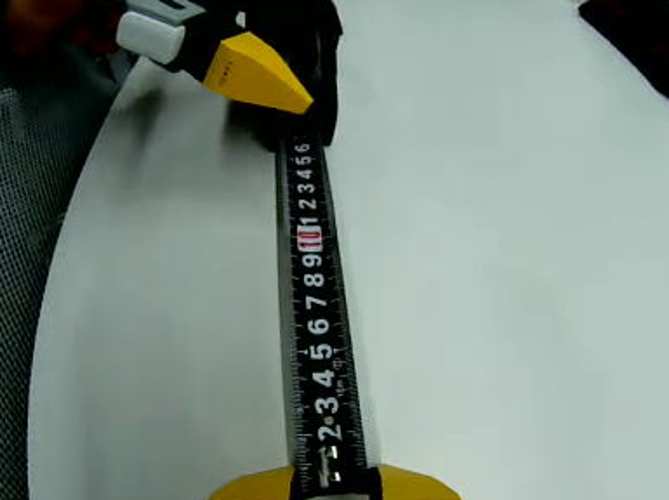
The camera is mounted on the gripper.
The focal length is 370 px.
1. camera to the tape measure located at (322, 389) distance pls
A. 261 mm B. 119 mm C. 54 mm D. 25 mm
B
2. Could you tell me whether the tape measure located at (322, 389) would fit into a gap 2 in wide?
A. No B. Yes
B
